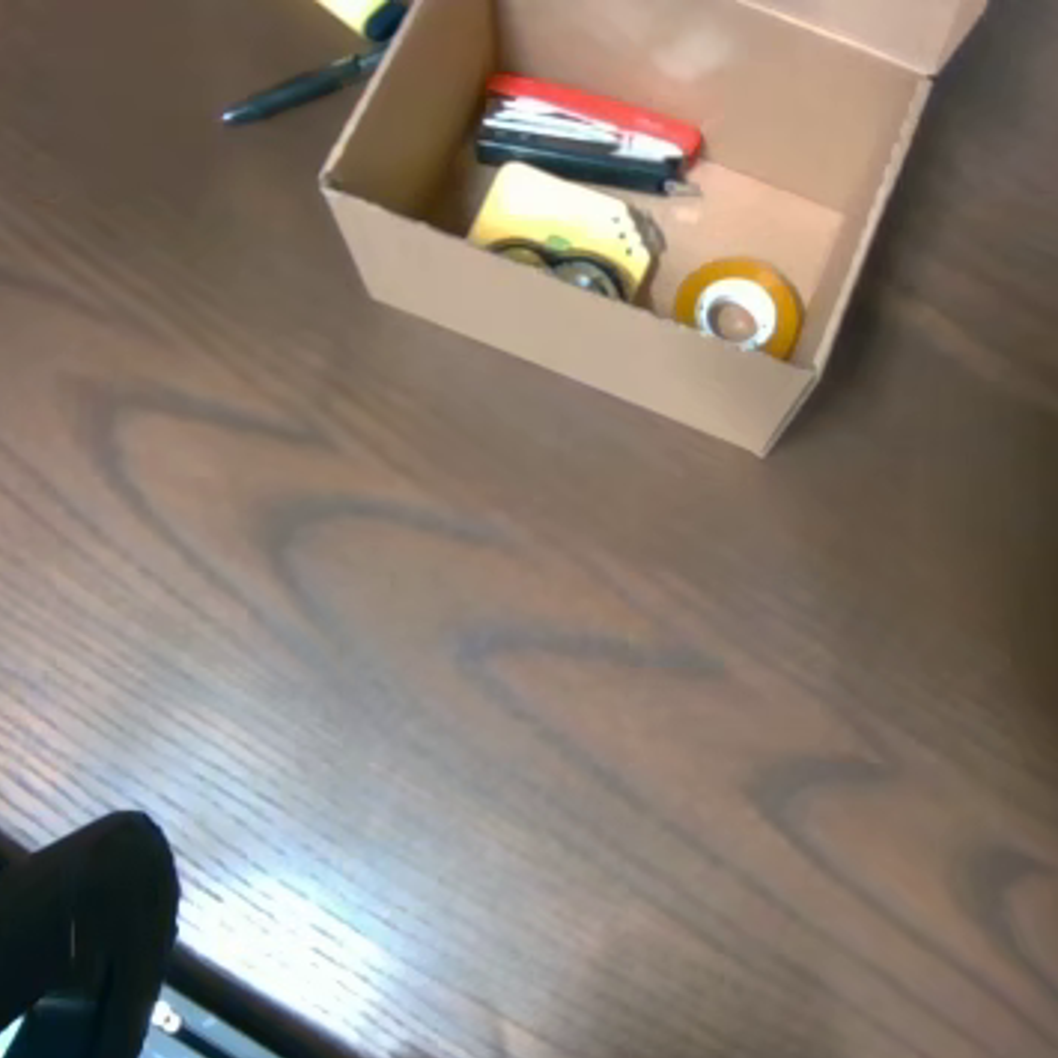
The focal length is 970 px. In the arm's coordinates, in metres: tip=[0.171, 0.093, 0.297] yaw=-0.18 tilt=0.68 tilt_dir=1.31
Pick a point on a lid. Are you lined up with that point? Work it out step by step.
Lid: at (916, 43)
Where the gripper would land if lowered straight down: (574, 808)
Error right in the image ~ 0.124 m
Error up in the image ~ 0.281 m
Image right, in the arm's axes = (cos(yaw), sin(yaw)) = (cos(-0.18), sin(-0.18)) = (0.984, -0.179)
Image up, in the arm's axes = (-sin(yaw), cos(yaw)) = (0.179, 0.984)
Move = error right * image right + error up * image up = 0.124 * (0.984, -0.179) + 0.281 * (0.179, 0.984) = (0.172, 0.254) m
Target = tip + move = (0.171, 0.093) + (0.172, 0.254) = (0.343, 0.347) m
Length of the move = sqrt(0.172**2 + 0.254**2) = 0.307 m
Lined up (within 0.02 m)? 0.307 >= 0.02, so no
